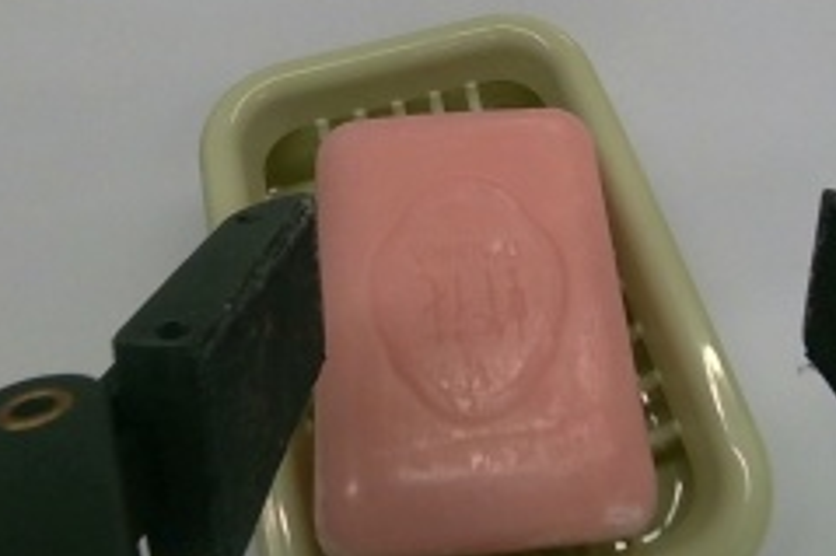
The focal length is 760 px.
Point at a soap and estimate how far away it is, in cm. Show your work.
Position in the image: (477, 330)
Opposite edges: (448, 112), (490, 554)
Size in the image = sqrt((490 - 448)^2 + (554 - 112)^2) = 444 px
Real size: about 7.4 cm
Depth = focal length * real size / size in the image = 760 * 7.4 / 444 = 12.7 cm
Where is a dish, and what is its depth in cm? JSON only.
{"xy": [725, 470], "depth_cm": 12.6}
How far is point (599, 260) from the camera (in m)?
0.129
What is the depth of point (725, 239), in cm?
17.8
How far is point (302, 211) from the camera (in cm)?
9.2
